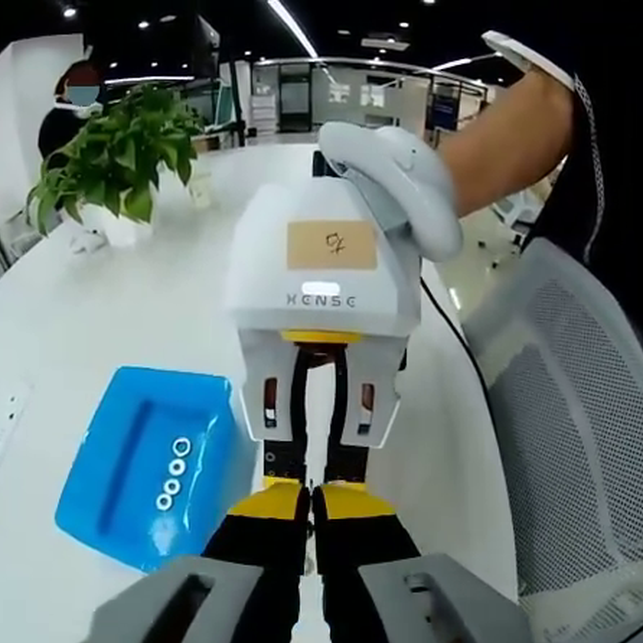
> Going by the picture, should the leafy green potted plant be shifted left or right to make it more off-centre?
left
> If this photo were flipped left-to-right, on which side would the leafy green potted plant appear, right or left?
right
